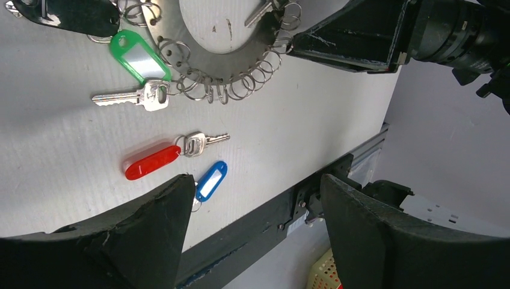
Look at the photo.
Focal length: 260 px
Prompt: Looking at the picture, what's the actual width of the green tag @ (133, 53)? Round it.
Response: The width across the green tag @ (133, 53) works out to 2cm.

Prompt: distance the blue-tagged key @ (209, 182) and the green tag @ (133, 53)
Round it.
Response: The straight-line distance between the blue-tagged key @ (209, 182) and the green tag @ (133, 53) is 14cm.

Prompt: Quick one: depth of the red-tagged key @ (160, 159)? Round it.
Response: From where the picture was taken, the red-tagged key @ (160, 159) is about 21cm away.

